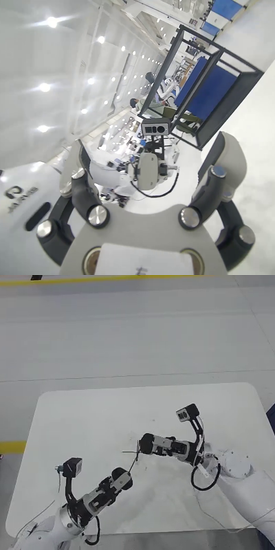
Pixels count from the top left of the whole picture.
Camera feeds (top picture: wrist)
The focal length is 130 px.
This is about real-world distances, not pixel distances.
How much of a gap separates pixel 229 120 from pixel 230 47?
162.77 inches

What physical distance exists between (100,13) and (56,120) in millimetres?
3654

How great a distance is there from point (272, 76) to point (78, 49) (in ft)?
15.211

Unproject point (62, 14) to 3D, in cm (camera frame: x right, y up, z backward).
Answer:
(-184.6, 300.2, -271.1)

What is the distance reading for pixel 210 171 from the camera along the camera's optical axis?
0.077 meters

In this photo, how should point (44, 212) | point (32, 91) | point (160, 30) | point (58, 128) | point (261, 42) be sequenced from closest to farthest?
1. point (44, 212)
2. point (261, 42)
3. point (32, 91)
4. point (58, 128)
5. point (160, 30)

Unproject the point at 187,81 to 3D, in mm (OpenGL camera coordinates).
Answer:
(633, 690, -1475)

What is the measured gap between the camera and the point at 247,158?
319mm

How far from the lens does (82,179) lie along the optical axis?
82 mm

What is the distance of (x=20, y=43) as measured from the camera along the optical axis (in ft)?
7.880

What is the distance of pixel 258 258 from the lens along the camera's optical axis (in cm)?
18.4

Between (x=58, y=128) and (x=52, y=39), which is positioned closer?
(x=52, y=39)

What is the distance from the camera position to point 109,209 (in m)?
0.064

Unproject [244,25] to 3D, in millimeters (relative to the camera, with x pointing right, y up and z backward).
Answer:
(2901, 3006, -2853)

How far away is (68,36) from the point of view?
10.403 feet

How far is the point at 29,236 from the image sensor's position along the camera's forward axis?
25.1 centimetres

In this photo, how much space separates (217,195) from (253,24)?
14.567 feet

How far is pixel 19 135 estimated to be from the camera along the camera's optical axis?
3440 mm

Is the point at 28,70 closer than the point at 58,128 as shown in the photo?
Yes

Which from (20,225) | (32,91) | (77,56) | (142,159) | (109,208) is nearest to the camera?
(109,208)

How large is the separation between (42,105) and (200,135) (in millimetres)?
4260

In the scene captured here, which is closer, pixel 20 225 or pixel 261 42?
pixel 20 225

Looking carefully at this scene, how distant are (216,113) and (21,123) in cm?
453.4
